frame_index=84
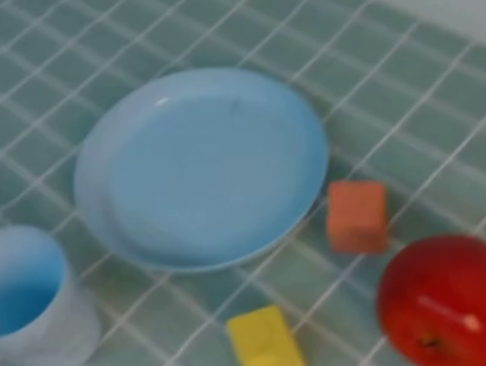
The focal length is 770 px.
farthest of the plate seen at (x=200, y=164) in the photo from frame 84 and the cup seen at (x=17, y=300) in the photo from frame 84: plate
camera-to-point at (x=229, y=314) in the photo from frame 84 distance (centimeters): 49
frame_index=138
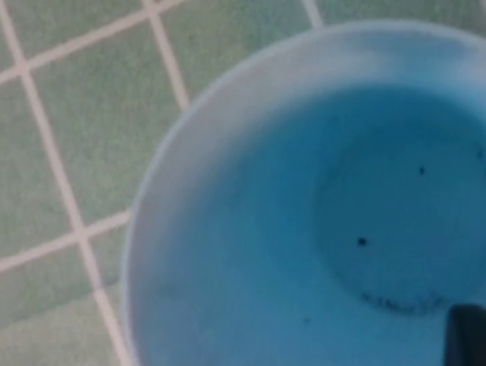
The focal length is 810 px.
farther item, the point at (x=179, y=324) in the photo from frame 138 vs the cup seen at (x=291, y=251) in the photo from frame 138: cup seen at (x=291, y=251) in the photo from frame 138
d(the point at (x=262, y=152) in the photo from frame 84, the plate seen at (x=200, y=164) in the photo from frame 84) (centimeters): 5
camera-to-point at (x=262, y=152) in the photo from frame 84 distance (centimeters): 56
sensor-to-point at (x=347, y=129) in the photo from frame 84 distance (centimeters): 57
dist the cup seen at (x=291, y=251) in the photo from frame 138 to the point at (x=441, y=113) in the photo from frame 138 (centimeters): 5
